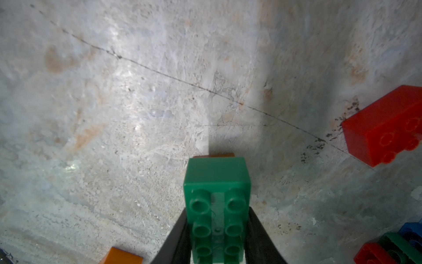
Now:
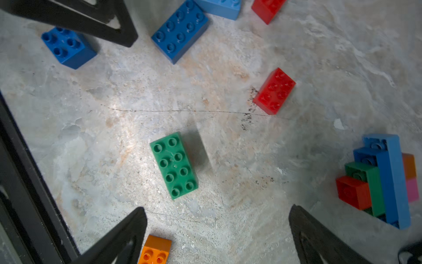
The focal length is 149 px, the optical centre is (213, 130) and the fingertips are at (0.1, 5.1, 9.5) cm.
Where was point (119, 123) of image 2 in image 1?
[78, 70]
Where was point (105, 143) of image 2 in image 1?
[42, 103]
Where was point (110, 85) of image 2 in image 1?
out of view
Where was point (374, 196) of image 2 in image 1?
out of view
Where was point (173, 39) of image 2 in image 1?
out of view
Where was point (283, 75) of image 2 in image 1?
out of view
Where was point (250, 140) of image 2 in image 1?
[301, 178]
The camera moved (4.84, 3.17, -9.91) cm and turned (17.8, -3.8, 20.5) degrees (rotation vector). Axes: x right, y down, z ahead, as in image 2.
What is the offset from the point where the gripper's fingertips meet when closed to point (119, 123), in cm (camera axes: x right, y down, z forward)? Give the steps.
Same point in image 1: (78, 70)
Lens distortion: small
With the camera's turn undone = (78, 70) rotated by (-17.8, 3.8, -20.5) degrees = (94, 164)
Disparity in y = 164 - 123 = 41 px
Pixels from centre = 164 - 130 = 34 px
Depth = (focal length × move down - pixels from centre × move ahead) / disparity = (149 × 3.17 - 34 × (-9.91)) / 41 = (472.33 - (-336.94)) / 41 = 809.27 / 41 = 19.7 cm
Right of the camera = (x - centre x) × depth / focal length = (119 - 213) × 19.7 / 149 = -12.4 cm
Down from the camera = (y - centre y) × depth / focal length = (123 - 130) × 19.7 / 149 = -0.9 cm
Offset = (right, down, depth) - fingertips = (-12.4, -0.9, 19.7) - (0.1, 5.1, 9.5) = (-12.5, -6.0, 10.2) cm
Between the fingers? no
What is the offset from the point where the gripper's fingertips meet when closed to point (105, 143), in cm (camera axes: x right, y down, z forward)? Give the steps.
Same point in image 1: (42, 103)
Lens distortion: small
With the camera's turn undone = (42, 103) rotated by (-17.8, 3.8, -20.5) degrees = (64, 208)
Disparity in y = 208 - 143 = 65 px
Pixels from centre = 208 - 130 = 78 px
Depth = (focal length × move down - pixels from centre × move ahead) / disparity = (149 × 3.17 - 78 × (-9.91)) / 65 = (472.33 - (-772.98)) / 65 = 1245.31 / 65 = 19.2 cm
Right of the camera = (x - centre x) × depth / focal length = (105 - 213) × 19.2 / 149 = -13.9 cm
Down from the camera = (y - centre y) × depth / focal length = (143 - 130) × 19.2 / 149 = 1.7 cm
Offset = (right, down, depth) - fingertips = (-13.9, 1.7, 19.2) - (0.1, 5.1, 9.5) = (-14.0, -3.4, 9.7) cm
Between the fingers? no
